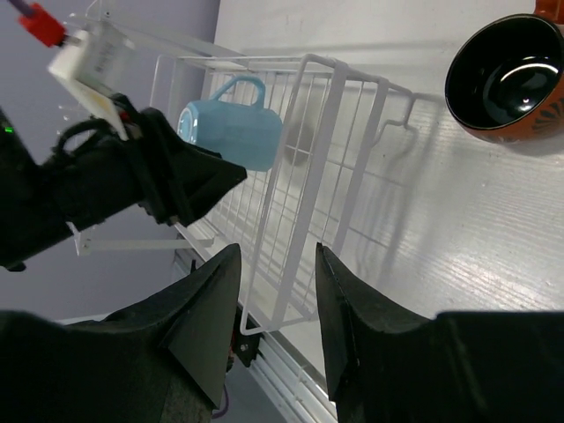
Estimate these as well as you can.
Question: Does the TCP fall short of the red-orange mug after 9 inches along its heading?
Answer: no

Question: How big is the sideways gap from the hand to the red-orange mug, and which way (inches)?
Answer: 7 inches to the right

